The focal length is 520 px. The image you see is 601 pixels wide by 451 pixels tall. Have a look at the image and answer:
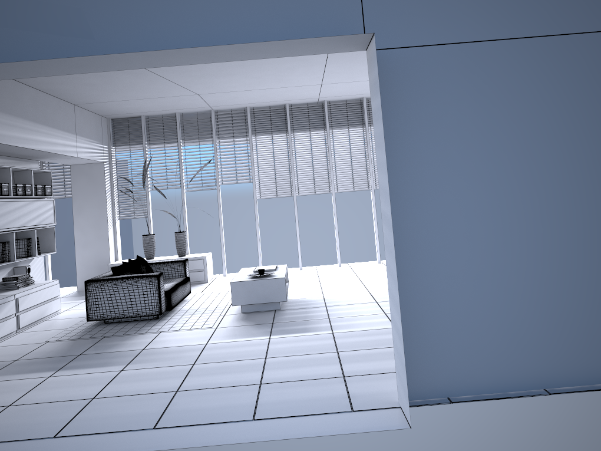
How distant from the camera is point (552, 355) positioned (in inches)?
132

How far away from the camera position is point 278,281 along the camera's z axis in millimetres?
6231

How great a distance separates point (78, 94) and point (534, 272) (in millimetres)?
6538

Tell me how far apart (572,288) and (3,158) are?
277 inches

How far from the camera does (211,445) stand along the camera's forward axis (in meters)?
3.01

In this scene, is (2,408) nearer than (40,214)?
Yes

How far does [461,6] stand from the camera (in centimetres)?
323

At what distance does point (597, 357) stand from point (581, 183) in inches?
43.0

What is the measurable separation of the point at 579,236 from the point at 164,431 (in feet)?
9.25

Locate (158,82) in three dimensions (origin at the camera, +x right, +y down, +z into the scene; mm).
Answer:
(-1964, -1968, 6990)

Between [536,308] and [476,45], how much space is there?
1.71 metres

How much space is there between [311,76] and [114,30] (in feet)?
14.7

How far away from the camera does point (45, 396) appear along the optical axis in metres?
4.03

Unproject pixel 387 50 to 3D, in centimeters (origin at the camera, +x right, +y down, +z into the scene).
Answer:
(56, -112, 325)

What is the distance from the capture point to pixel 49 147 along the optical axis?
715 centimetres

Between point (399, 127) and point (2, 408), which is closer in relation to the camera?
point (399, 127)

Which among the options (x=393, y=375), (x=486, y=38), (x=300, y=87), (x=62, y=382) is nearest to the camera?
(x=486, y=38)

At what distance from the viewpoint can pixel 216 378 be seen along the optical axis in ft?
13.5

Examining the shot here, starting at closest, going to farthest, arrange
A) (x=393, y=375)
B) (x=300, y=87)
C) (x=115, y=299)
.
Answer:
(x=393, y=375), (x=115, y=299), (x=300, y=87)

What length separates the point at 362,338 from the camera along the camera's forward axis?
15.9 feet

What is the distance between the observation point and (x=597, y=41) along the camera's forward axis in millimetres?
3250

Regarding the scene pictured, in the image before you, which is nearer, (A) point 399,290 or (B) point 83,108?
(A) point 399,290

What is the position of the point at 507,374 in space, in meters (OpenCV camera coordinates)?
(1.29, 0.92, 3.36)
